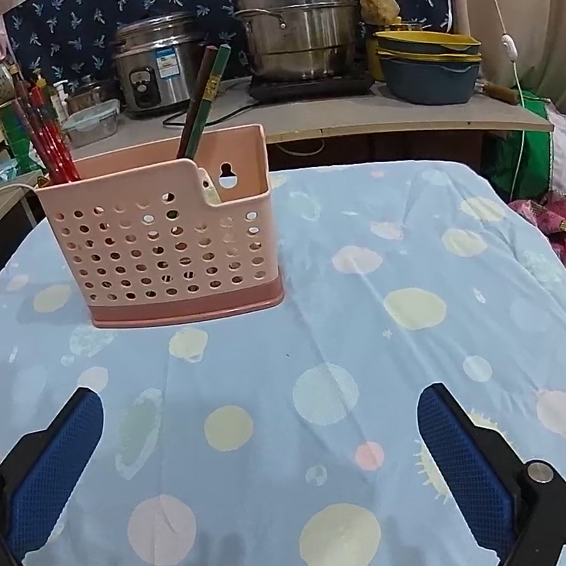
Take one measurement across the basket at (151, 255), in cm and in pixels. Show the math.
Actual span ~ 15.9 cm
Edge pixels: (147, 143), (180, 322)
Span in the image = sqrt((180 - 147)**2 + (322 - 143)**2) = 182 px
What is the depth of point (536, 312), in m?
0.280
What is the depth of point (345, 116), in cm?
67.9
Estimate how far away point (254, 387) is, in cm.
27.6
